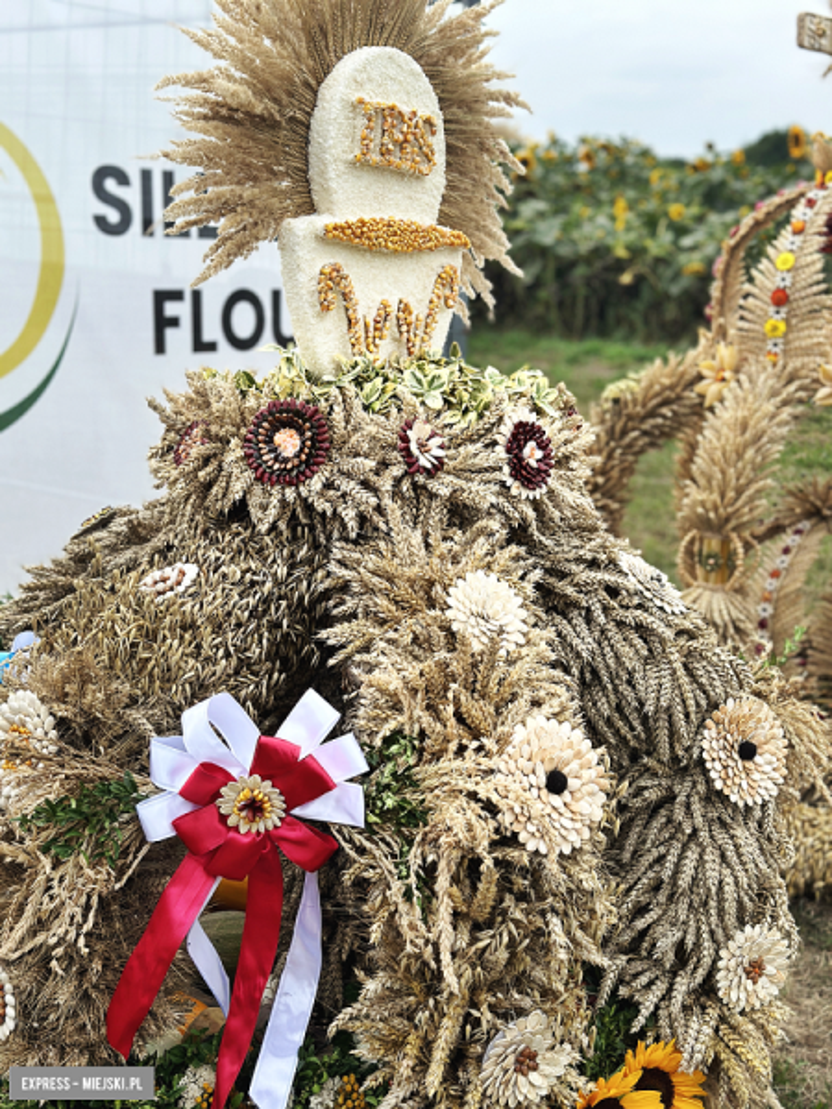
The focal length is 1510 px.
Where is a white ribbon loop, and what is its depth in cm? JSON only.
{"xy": [208, 740], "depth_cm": 152.4}
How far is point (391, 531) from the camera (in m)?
1.665
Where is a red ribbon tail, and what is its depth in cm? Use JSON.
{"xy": [252, 969], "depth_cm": 153.4}
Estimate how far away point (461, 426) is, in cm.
174.4
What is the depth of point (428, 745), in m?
1.497
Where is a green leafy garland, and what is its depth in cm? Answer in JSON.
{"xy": [409, 377], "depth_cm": 177.7}
